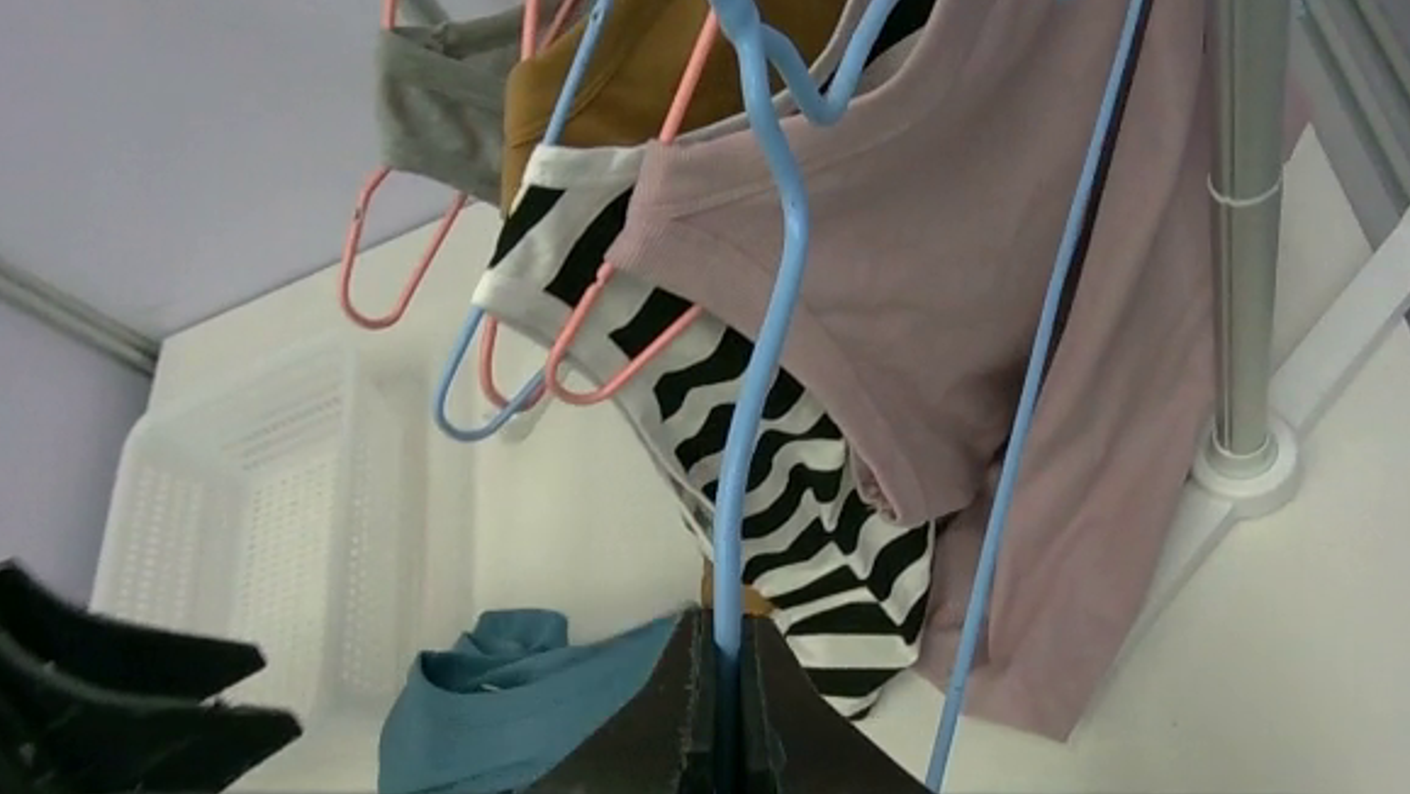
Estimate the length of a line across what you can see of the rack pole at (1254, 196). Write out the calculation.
Physical span ≈ 2.2 cm
Endpoints: (1212, 195), (1280, 198)
Span in pixels = sqrt((1280 - 1212)^2 + (198 - 195)^2) = 68 px
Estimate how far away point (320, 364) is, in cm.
79.1
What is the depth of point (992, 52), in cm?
32.0
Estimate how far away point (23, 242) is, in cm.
92.9
